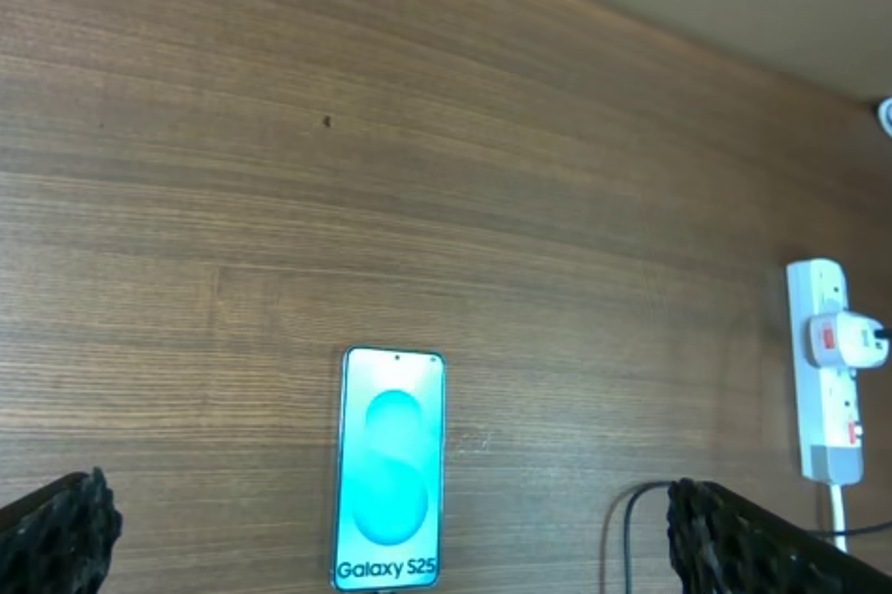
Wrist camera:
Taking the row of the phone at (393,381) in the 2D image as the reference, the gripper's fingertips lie below it.
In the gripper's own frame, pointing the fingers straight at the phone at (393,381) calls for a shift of 0.005 m left and 0.150 m down.
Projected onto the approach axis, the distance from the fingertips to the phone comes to 0.253 m.
